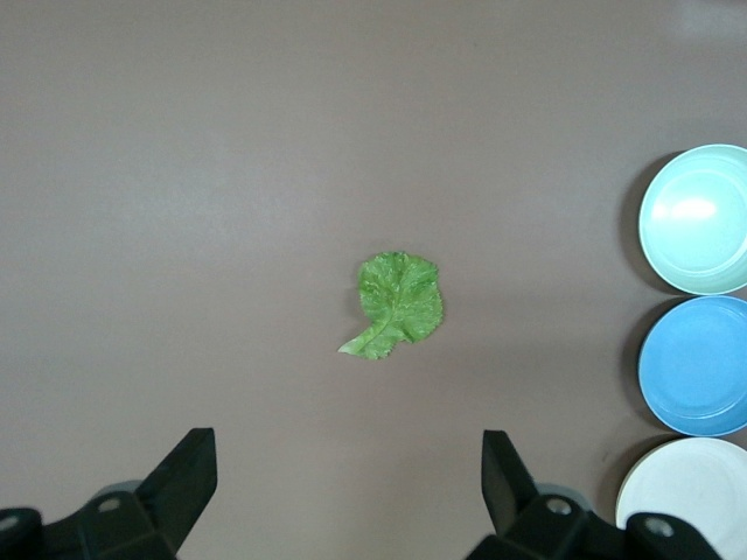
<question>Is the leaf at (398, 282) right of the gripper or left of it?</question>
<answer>right</answer>
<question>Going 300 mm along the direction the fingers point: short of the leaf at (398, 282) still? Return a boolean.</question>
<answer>true</answer>
